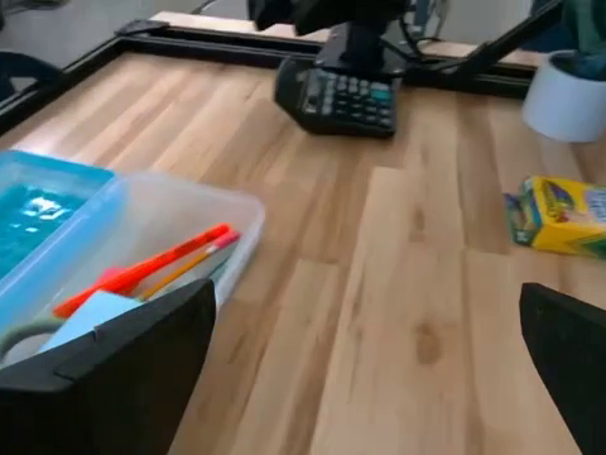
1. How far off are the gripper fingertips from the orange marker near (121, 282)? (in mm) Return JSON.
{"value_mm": 243}
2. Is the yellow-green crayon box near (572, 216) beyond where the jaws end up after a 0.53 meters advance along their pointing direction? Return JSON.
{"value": false}
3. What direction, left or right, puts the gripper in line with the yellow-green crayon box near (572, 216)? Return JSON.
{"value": "right"}
